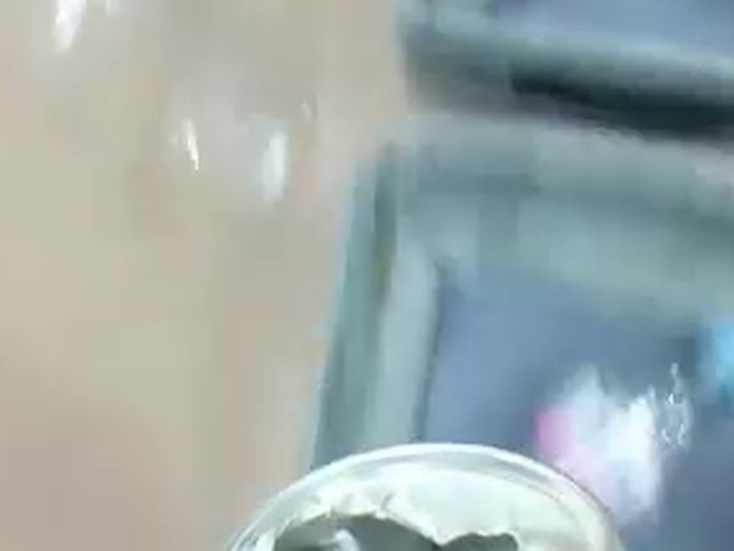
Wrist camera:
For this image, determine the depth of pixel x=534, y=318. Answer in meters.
0.399 m
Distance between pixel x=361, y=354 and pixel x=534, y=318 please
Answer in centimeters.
7.9 cm
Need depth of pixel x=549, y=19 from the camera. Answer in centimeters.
42.1 cm
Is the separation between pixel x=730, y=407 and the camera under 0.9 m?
yes
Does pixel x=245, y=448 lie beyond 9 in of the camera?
yes
